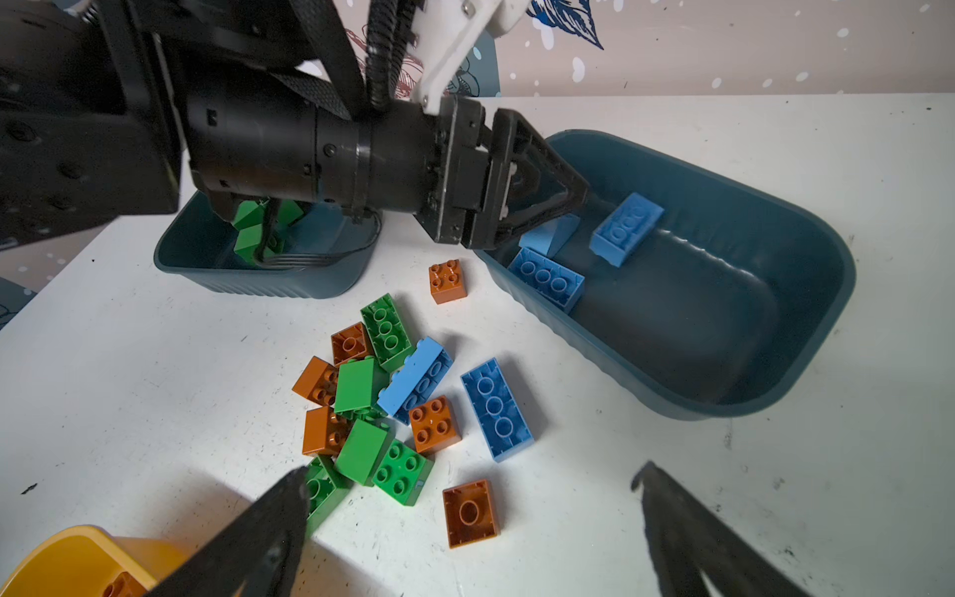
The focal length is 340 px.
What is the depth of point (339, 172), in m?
0.162
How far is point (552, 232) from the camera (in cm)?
30.6
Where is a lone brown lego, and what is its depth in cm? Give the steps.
Pixel: (447, 279)
Opposite edges: (442, 264), (450, 301)
Size in pixels = sqrt((450 - 442)^2 + (301 - 264)^2) = 38 px
Real size ≈ 3.5 cm
Depth = focal length * real size / size in pixels = 340 * 3.5 / 38 = 31.3 cm
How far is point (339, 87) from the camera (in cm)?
14.2
